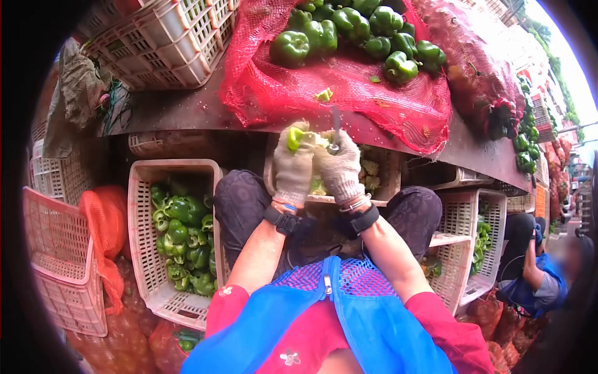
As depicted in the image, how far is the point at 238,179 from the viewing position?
0.299 meters

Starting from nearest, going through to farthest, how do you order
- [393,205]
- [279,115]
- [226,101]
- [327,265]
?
[327,265], [226,101], [279,115], [393,205]

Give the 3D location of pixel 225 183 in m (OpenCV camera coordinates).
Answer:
(-0.149, -0.016, 0.292)

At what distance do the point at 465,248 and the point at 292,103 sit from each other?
0.773 metres

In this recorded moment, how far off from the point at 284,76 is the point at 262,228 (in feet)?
1.029

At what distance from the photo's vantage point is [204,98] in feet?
1.171

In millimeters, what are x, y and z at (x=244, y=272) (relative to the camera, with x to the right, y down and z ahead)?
(-113, 125, 268)

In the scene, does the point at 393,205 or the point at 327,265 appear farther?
the point at 393,205

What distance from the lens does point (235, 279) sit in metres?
0.264

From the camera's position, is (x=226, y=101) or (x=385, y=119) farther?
(x=385, y=119)

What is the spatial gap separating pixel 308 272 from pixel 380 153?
1.436 feet

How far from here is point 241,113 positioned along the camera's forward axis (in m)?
0.350

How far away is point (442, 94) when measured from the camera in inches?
16.01

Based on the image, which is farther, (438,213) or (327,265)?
(438,213)

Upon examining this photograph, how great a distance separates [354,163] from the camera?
307mm

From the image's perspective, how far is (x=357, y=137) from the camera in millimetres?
409

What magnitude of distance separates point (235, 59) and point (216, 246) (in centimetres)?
41.4

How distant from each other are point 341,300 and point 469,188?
2.455 ft

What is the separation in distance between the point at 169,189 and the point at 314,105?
1.739ft

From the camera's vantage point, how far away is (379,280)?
0.249 m

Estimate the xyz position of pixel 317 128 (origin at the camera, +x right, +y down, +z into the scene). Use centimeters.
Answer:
(0.3, -14.0, 39.6)

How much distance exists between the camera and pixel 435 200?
0.346 metres

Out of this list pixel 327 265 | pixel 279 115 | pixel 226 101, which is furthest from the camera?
pixel 279 115
